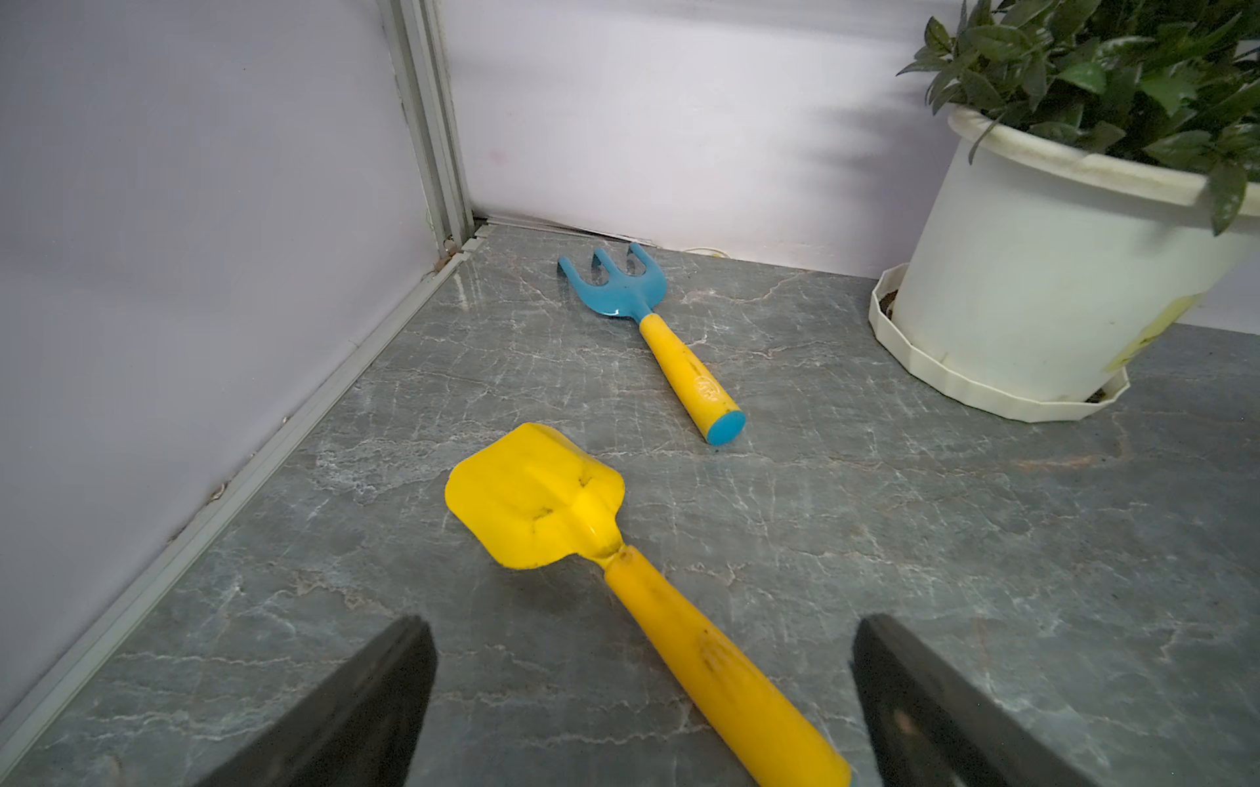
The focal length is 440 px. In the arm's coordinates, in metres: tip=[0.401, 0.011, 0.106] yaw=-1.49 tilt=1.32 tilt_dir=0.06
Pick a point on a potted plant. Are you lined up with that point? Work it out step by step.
Potted plant: at (1096, 211)
Spot straight below the gripper: (620, 752)
Gap right in the image ≈ 0.215 m
Gap up in the image ≈ 0.167 m
Image right, in the arm's axes = (cos(yaw), sin(yaw)) = (cos(-1.49), sin(-1.49)) = (0.081, -0.997)
Image up, in the arm's axes = (-sin(yaw), cos(yaw)) = (0.997, 0.081)
Move = gap right * image right + gap up * image up = 0.215 * (0.081, -0.997) + 0.167 * (0.997, 0.081) = (0.184, -0.201) m
Target = tip + move = (0.401, 0.011) + (0.184, -0.201) = (0.585, -0.190) m
Length of the move = sqrt(0.184^2 + (-0.201)^2) = 0.273 m
Lined up (within 0.02 m)? 0.273 >= 0.02, so no
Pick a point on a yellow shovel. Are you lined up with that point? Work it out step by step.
Yellow shovel: at (535, 498)
Spot straight below the gripper: (620, 752)
Gap right in the image ≈ -0.041 m
Gap up in the image ≈ 0.082 m
Image right, in the arm's axes = (cos(yaw), sin(yaw)) = (cos(-1.49), sin(-1.49)) = (0.081, -0.997)
Image up, in the arm's axes = (-sin(yaw), cos(yaw)) = (0.997, 0.081)
Move = gap right * image right + gap up * image up = -0.041 * (0.081, -0.997) + 0.082 * (0.997, 0.081) = (0.078, 0.048) m
Target = tip + move = (0.401, 0.011) + (0.078, 0.048) = (0.479, 0.059) m
Length of the move = sqrt(0.078^2 + 0.048^2) = 0.092 m
Lined up (within 0.02 m)? 0.092 >= 0.02, so no
